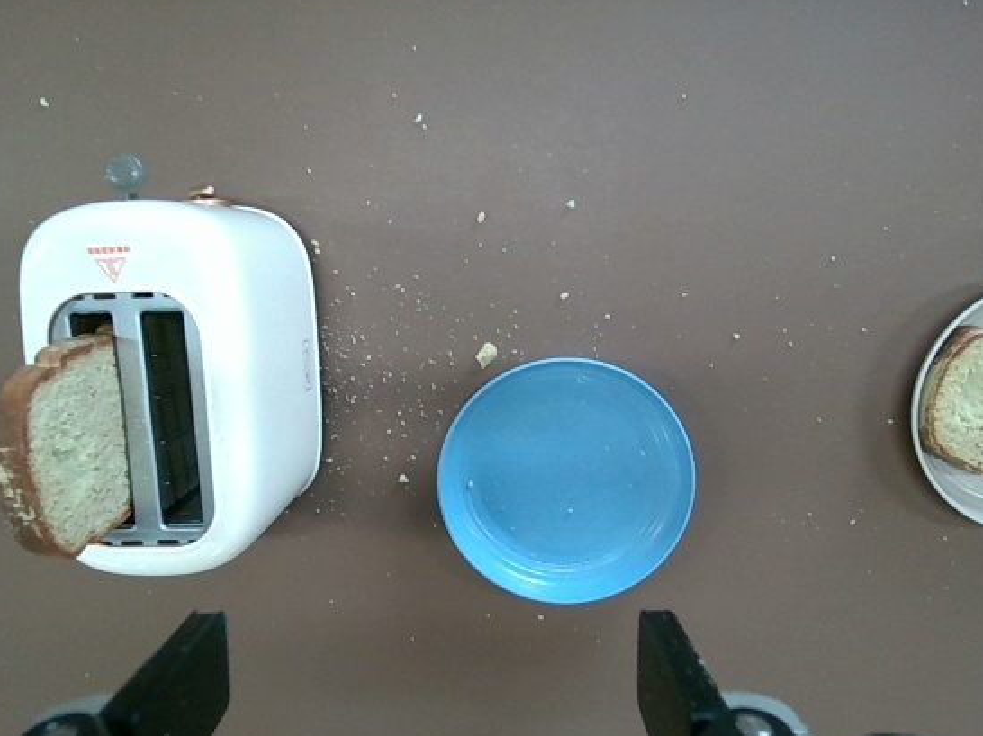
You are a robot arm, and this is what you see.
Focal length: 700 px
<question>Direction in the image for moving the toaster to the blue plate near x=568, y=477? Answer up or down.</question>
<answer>down</answer>
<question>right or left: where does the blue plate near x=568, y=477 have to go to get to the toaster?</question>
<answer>left</answer>
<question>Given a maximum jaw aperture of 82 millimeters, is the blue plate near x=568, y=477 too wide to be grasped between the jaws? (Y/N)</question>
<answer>Y</answer>
